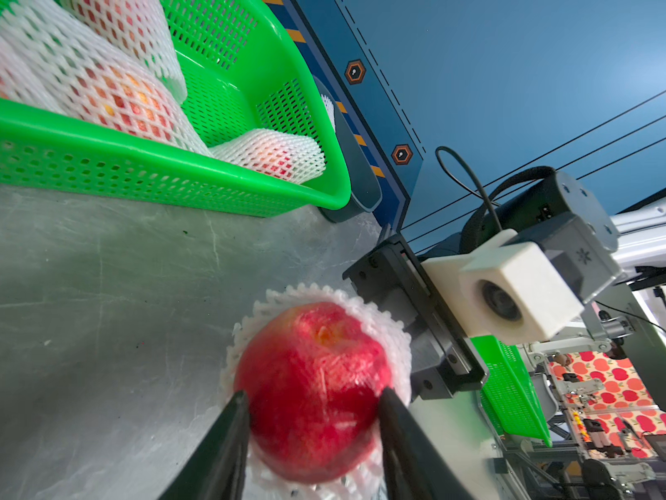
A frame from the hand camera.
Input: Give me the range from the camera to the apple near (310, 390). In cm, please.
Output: 8.4 cm.
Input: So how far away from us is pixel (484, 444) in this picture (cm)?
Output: 66.7 cm.
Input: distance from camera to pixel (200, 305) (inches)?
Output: 9.0 in.
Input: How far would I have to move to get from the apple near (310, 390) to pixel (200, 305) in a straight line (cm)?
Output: 18.0 cm.
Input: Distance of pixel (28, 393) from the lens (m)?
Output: 0.135 m.
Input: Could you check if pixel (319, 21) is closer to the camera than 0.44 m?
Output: No.
